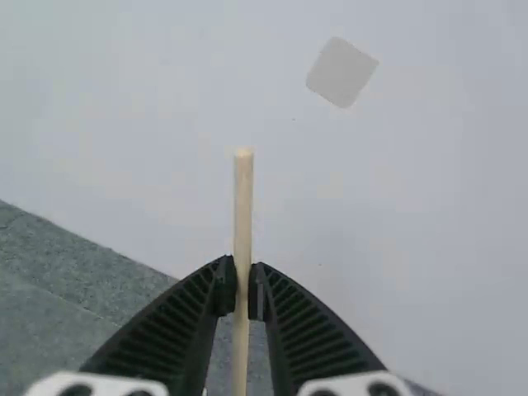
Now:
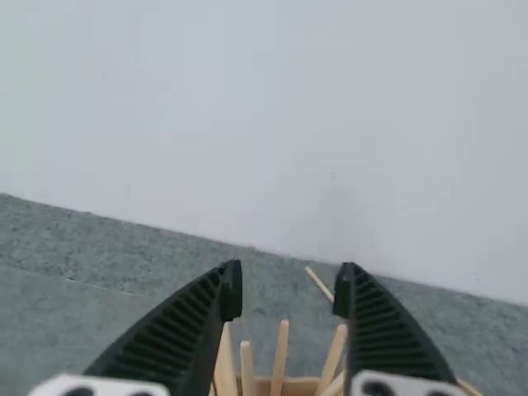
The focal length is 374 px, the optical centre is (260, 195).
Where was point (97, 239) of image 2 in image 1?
[113, 276]
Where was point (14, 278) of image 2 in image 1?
[40, 298]
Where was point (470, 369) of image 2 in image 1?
out of view
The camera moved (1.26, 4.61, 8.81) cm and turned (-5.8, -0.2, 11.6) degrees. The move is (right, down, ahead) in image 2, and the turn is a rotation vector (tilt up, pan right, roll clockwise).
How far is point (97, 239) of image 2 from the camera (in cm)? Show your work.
Match in image 1: (113, 276)
Lens distortion: small
Without the rotation = (113, 276) rotated by (5.8, 0.2, -11.6) degrees = (133, 264)
Parallax in x = 133 - 97 = 36 px
Pixels from centre = 133 - 260 = -127 px
Depth = (focal length * move right - pixels from centre * move ahead) / parallax = (374 * 1.26 - (-127) * 8.81) / 36 = (471.24 - (-1118.87)) / 36 = 1590.11 / 36 = 44.2 cm
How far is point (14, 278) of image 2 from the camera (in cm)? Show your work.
Match in image 1: (40, 298)
Lens distortion: small
Without the rotation = (40, 298) rotated by (5.8, 0.2, -11.6) degrees = (68, 299)
Parallax in x = 68 - 14 = 54 px
Pixels from centre = 68 - 260 = -192 px
Depth = (focal length * move right - pixels from centre * move ahead) / parallax = (374 * 1.26 - (-192) * 8.81) / 54 = (471.24 - (-1691.52)) / 54 = 2162.76 / 54 = 40.1 cm
